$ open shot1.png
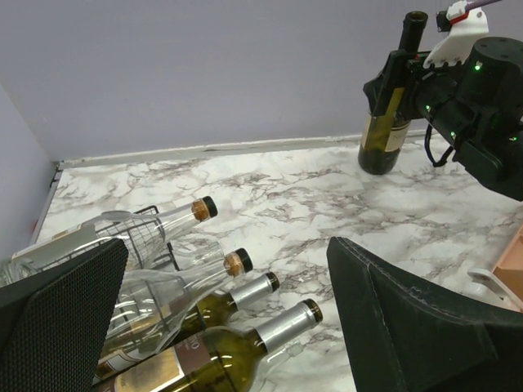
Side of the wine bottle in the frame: left.
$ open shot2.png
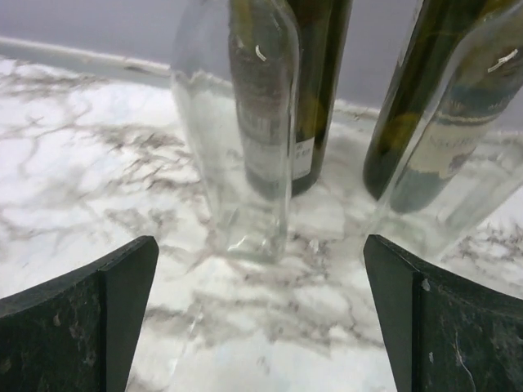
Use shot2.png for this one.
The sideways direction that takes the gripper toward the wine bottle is right.
